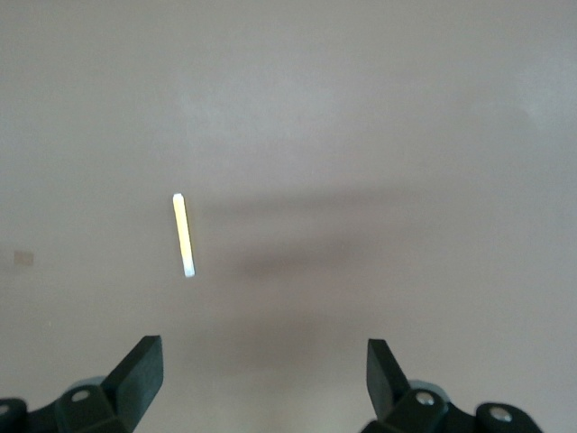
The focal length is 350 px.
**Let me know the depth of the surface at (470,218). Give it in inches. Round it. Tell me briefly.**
Looks like 23 inches.

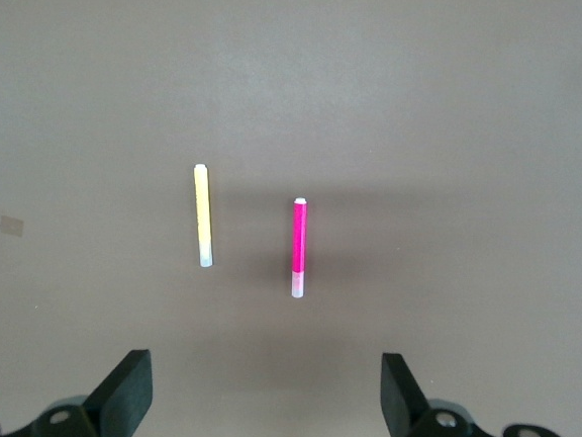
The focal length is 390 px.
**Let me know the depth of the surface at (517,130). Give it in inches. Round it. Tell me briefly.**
Looks like 19 inches.

